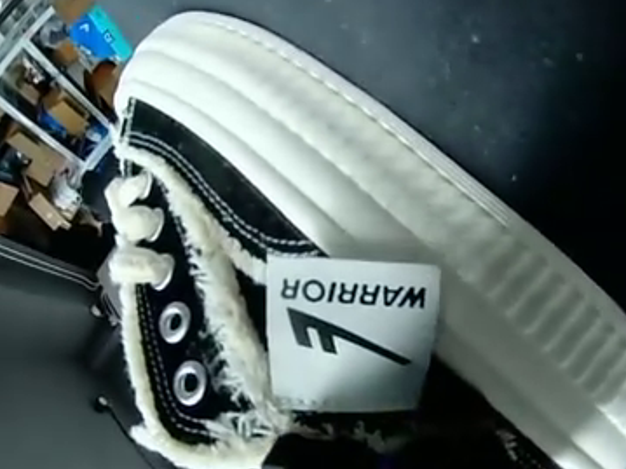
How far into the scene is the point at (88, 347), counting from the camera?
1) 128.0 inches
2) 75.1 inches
1
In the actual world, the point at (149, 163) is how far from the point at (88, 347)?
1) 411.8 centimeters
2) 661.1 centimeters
1
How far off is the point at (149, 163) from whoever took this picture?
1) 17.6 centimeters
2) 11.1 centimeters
2
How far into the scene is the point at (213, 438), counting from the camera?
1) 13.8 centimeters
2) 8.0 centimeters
2
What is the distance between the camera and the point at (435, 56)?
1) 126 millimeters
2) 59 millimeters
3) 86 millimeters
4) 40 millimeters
2
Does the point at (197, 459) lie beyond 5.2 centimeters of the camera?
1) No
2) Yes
2
